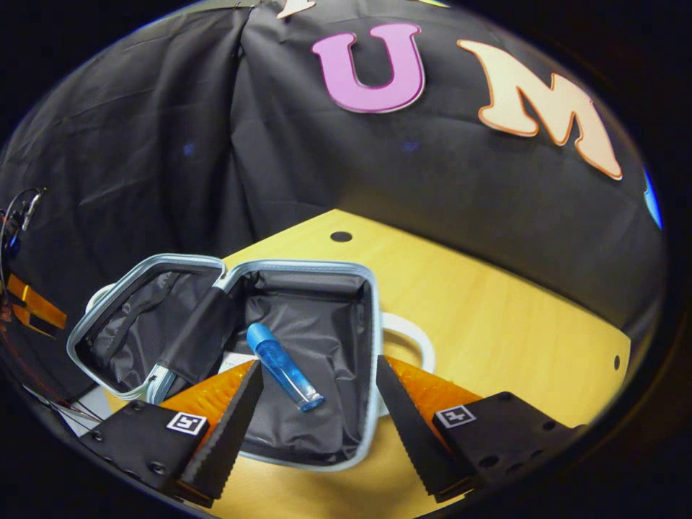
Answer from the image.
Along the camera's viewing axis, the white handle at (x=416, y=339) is 26.2 centimetres out.
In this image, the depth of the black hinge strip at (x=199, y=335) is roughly 23.0 centimetres.
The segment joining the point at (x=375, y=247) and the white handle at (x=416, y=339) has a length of 32.0 centimetres.
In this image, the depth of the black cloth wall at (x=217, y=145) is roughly 65.8 centimetres.
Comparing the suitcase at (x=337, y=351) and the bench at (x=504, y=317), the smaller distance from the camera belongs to the suitcase.
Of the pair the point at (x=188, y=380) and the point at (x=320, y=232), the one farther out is the point at (x=320, y=232).
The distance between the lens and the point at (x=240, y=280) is 35.1 centimetres.
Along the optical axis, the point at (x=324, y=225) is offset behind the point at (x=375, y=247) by 10.8 centimetres.
